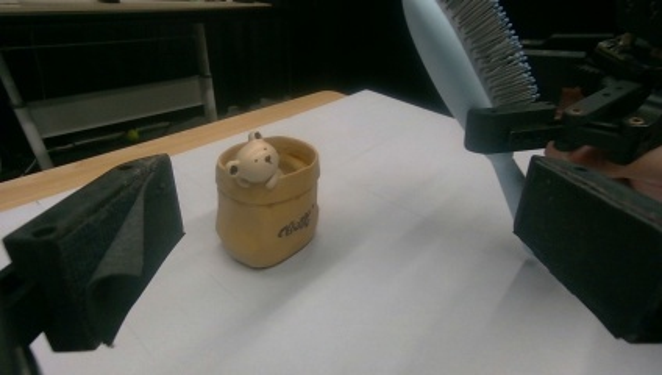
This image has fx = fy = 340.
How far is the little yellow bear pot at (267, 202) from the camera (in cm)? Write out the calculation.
True size ≈ 7.2 cm
Edge pixels: (219, 200), (316, 200)
Size in pixels = 316 - 219 = 97 px
Depth = focal length × true size / size in pixels = 340 × 7.2 / 97 = 25.2 cm
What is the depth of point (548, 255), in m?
0.080
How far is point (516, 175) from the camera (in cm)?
20.9
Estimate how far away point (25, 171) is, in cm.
143.9
